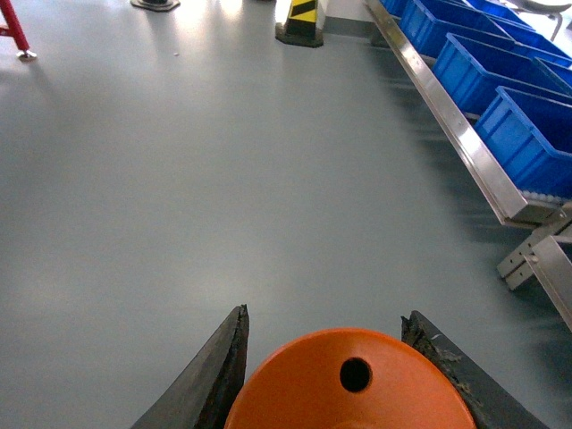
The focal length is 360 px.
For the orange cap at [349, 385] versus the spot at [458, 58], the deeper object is the spot at [458, 58].
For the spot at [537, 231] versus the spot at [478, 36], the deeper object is the spot at [478, 36].
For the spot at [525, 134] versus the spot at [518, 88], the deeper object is the spot at [518, 88].
